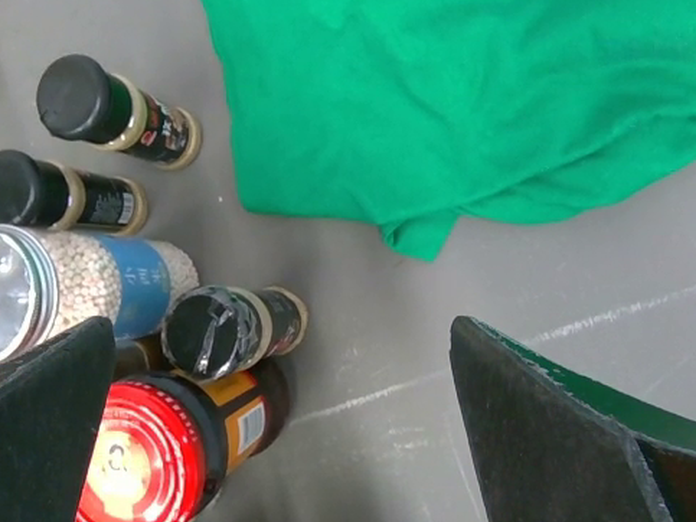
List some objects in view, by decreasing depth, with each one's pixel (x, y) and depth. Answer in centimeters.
1. spice jar with black lid: [77, 100]; 26.6 cm
2. spice jar with black lid: [211, 332]; 24.2 cm

